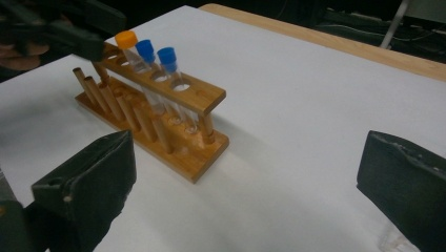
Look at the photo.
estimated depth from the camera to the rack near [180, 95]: 22.3 cm.
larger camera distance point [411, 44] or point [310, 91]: Point [411, 44].
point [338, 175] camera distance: 24.8 cm.
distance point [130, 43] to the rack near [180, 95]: 7.4 cm.
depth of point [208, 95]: 21.8 cm.
